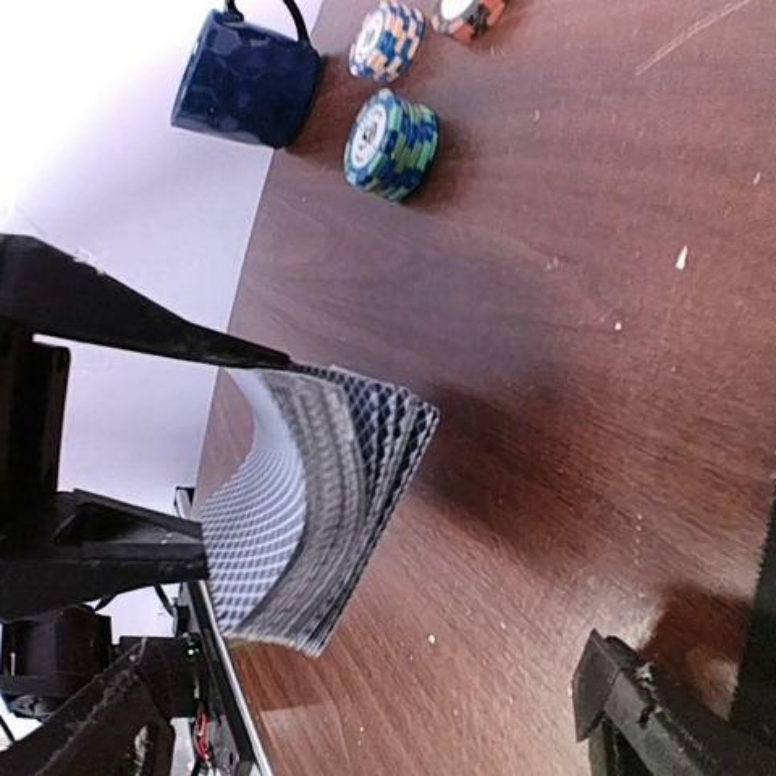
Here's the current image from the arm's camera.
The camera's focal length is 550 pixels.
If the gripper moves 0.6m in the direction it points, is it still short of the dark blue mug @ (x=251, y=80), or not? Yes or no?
no
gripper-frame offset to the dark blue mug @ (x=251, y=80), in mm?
78mm left / 141mm up / 301mm forward
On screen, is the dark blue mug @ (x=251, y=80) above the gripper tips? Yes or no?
yes
